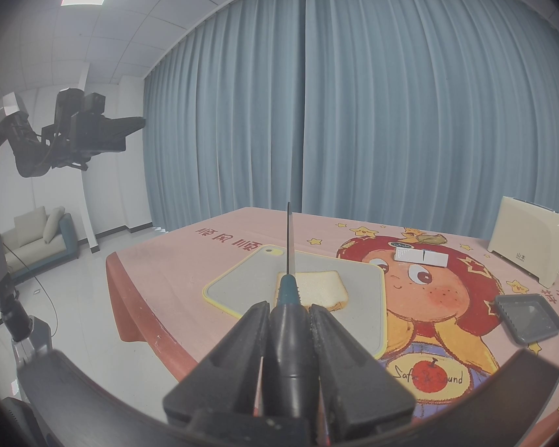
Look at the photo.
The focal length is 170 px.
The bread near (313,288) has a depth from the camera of 0.231 m.
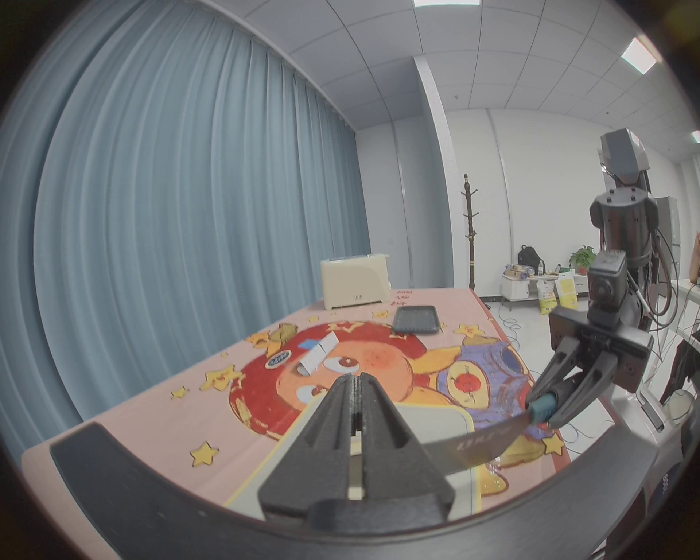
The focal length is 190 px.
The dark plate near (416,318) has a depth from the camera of 0.449 m.
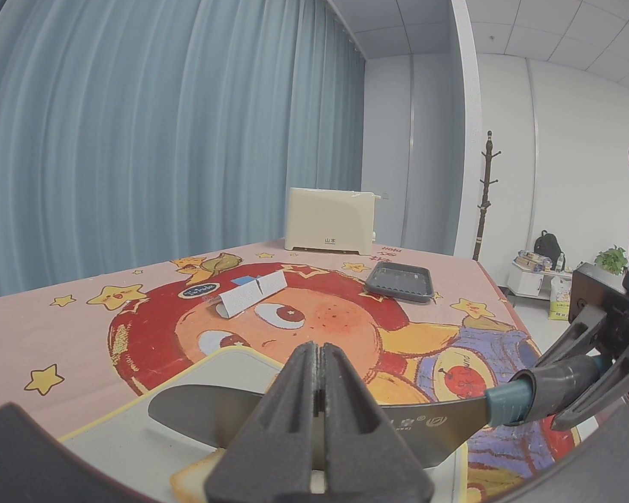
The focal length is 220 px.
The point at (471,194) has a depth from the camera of 1.323 m.
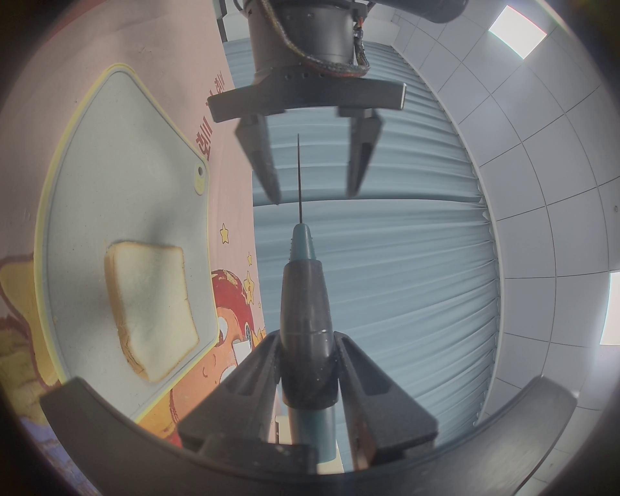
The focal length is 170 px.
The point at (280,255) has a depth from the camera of 1.017 m.
